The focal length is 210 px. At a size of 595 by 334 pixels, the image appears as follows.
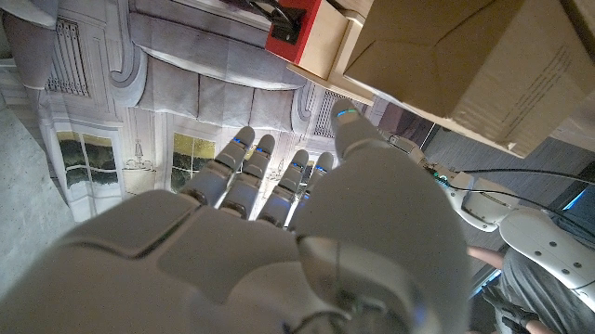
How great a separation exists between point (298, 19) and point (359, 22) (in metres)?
0.097

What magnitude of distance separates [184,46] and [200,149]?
1.049 ft

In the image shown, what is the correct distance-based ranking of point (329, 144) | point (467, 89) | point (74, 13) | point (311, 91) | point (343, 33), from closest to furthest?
1. point (467, 89)
2. point (343, 33)
3. point (74, 13)
4. point (311, 91)
5. point (329, 144)

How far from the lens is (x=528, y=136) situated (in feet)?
0.635

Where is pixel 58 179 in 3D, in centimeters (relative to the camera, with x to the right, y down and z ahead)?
(-81.9, 1.8, 70.3)

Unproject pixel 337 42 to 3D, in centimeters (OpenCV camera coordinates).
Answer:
(6.5, -20.3, 34.4)

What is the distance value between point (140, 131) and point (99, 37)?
0.871 feet

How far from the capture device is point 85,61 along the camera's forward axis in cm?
59.4

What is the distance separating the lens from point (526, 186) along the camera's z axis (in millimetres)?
1488

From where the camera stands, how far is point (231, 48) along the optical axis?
681mm

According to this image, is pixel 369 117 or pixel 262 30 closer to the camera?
pixel 262 30

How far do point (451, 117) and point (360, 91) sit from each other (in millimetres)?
288

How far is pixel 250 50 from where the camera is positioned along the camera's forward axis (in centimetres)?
70.2

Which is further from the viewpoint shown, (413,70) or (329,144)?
(329,144)

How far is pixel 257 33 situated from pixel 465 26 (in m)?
0.690

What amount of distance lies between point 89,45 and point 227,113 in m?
0.394

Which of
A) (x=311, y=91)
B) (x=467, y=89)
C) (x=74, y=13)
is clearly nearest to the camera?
(x=467, y=89)

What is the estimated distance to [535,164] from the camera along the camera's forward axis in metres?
1.437

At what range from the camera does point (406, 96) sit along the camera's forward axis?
0.174 m

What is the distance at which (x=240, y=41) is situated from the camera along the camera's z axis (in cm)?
68.1

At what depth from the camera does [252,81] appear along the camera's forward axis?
0.742 meters

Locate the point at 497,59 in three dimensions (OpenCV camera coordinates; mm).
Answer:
(130, -69, 135)

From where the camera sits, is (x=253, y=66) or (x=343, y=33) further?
(x=253, y=66)
